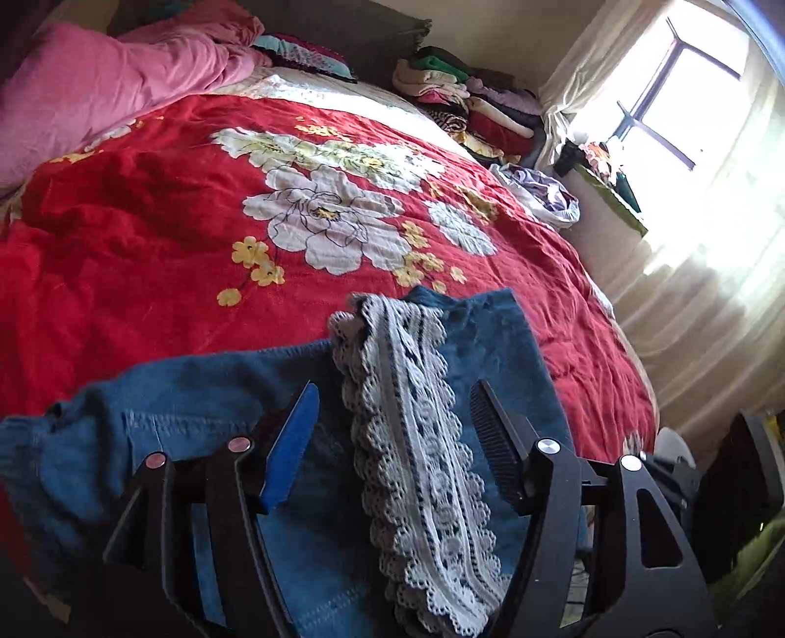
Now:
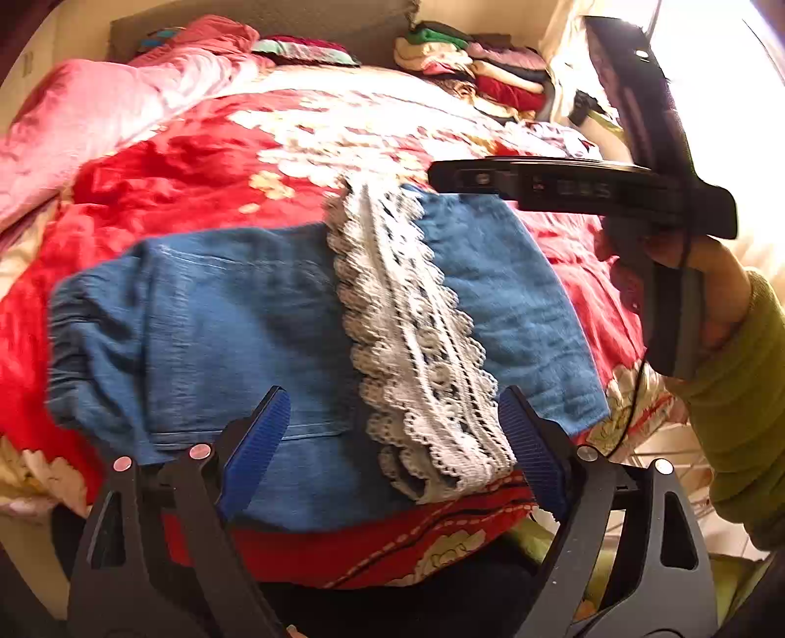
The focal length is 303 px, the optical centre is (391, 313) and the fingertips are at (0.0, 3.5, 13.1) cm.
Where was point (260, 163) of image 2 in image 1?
[245, 219]
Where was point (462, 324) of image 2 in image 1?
[475, 487]
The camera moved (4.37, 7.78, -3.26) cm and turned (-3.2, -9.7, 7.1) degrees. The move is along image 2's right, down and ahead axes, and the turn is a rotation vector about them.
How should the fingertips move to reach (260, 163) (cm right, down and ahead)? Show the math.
Same point in image 1: (245, 219)
Lens distortion: too large to triangulate
Estimated depth ≈ 26.4 cm
Right of the camera ≈ -13.5 cm
Down from the camera ≈ -15.4 cm
Offset = (right, down, depth) − fingertips = (-13.5, -15.4, 26.4) − (0.0, 3.5, 13.1) = (-13.5, -18.9, 13.3) cm
If I closed now, would that point be between the fingertips? no
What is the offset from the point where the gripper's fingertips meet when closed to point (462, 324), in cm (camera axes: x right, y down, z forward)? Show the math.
Same point in image 1: (475, 487)
Lens distortion: too large to triangulate
Estimated depth ≈ 17.7 cm
Right of the camera = (x − centre x) × depth ÷ focal length = (462 − 391) × 17.7 ÷ 303 = 4.1 cm
Down from the camera = (y − centre y) × depth ÷ focal length = (324 − 313) × 17.7 ÷ 303 = 0.6 cm
Offset = (right, down, depth) − fingertips = (4.1, 0.6, 17.7) − (0.0, 3.5, 13.1) = (4.1, -2.9, 4.6) cm
If I closed now, would that point be between the fingertips? no
